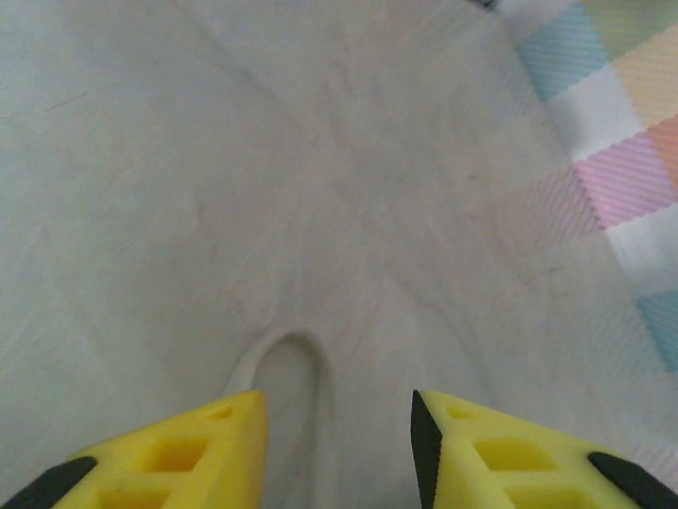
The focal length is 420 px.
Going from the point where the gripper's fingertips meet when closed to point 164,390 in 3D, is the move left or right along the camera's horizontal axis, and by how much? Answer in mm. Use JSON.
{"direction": "left", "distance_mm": 56}

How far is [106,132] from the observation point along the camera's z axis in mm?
150

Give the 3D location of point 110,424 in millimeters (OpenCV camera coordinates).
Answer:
(-65, 49, 121)

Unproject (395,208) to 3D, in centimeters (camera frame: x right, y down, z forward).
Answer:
(3.6, -2.8, 24.5)

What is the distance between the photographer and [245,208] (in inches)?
7.00

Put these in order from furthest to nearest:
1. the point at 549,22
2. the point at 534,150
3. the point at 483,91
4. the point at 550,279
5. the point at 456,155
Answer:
the point at 549,22 > the point at 534,150 > the point at 483,91 > the point at 550,279 > the point at 456,155

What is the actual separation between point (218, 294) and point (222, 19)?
14.4 cm

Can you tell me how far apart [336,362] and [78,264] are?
10.5cm

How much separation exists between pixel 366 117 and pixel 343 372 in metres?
0.158

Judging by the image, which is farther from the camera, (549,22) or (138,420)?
(549,22)

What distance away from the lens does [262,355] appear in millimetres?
159

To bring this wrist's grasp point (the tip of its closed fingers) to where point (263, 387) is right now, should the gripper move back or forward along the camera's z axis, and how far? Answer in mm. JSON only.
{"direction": "forward", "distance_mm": 62}

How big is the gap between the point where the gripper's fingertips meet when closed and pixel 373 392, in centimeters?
9.9

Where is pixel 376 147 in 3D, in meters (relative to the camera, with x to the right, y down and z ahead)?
(0.026, -0.066, 0.254)

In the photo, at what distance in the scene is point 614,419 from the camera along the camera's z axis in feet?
1.096

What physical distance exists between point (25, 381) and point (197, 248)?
6.7 cm

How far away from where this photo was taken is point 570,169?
0.492 m

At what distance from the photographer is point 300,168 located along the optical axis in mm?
206

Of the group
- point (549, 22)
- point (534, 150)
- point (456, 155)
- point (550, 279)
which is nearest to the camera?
point (456, 155)

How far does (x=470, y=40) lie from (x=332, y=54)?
0.241 metres

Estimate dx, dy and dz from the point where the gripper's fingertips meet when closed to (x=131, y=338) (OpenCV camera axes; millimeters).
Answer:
(-66, -9, 40)

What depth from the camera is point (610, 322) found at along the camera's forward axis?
0.401 metres

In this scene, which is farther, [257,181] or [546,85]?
[546,85]

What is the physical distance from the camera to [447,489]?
68 mm

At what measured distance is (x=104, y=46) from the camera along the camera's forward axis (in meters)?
0.162

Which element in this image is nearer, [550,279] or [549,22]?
[550,279]
